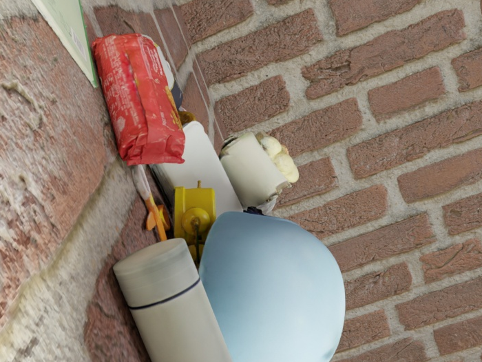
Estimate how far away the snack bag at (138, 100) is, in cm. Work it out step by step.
Edges: (122, 34), (156, 163)
True span ≈ 15.0 cm
Apparent span = √((156 − 122)² + (163 − 34)²) = 133 px
Focal length ≈ 630 px
Distance = focal length × true span ÷ apparent span = 630 × 15.0 ÷ 133 = 71.1 cm
